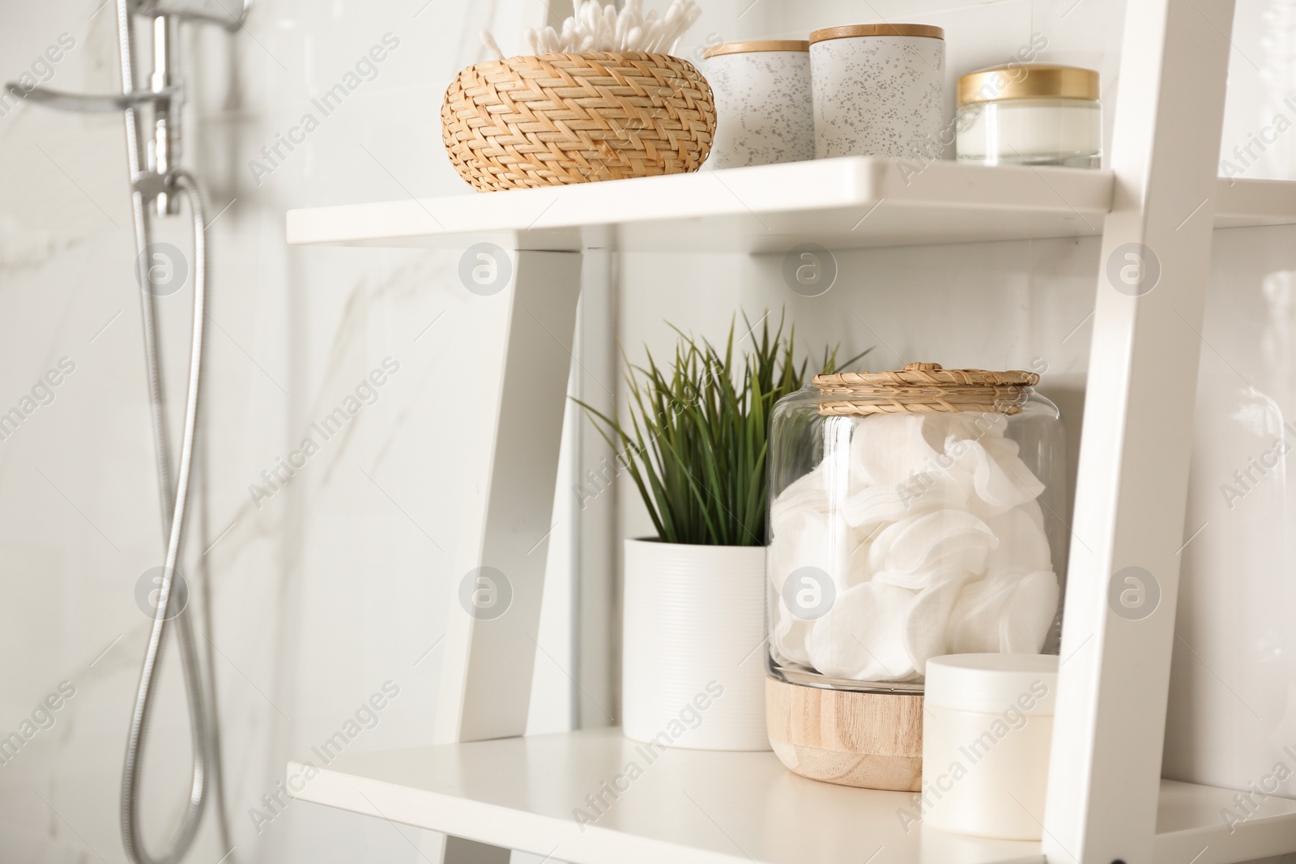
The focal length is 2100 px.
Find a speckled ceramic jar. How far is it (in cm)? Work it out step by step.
Location: (878, 90)
Endpoints: (820, 158), (927, 25)
Apparent size = sqrt((927 - 820)**2 + (158 - 25)**2) = 171 px
Actual size ~ 9.0 cm
Distance from the camera = focal length * actual size / apparent size = 2100 * 9.0 / 171 = 110.5 cm
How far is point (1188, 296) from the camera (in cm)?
97.0
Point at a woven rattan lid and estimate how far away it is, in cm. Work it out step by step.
Location: (923, 391)
Endpoints: (820, 394), (1037, 381)
Apparent size = sqrt((1037 - 820)**2 + (394 - 381)**2) = 217 px
Actual size ~ 11.3 cm
Distance from the camera = focal length * actual size / apparent size = 2100 * 11.3 / 217 = 109.4 cm
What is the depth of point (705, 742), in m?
1.21
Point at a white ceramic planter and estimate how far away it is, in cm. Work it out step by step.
Location: (693, 647)
Endpoints: (688, 546), (701, 747)
Apparent size = sqrt((701 - 688)**2 + (747 - 546)**2) = 201 px
Actual size ~ 11.7 cm
Distance from the camera = focal length * actual size / apparent size = 2100 * 11.7 / 201 = 122.2 cm
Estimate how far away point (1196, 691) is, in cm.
111.7
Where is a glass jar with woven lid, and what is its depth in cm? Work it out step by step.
Location: (913, 524)
Endpoints: (801, 682), (1019, 373)
Apparent size = sqrt((1019 - 801)**2 + (682 - 373)**2) = 378 px
Actual size ~ 19.5 cm
Distance from the camera = focal length * actual size / apparent size = 2100 * 19.5 / 378 = 108.3 cm
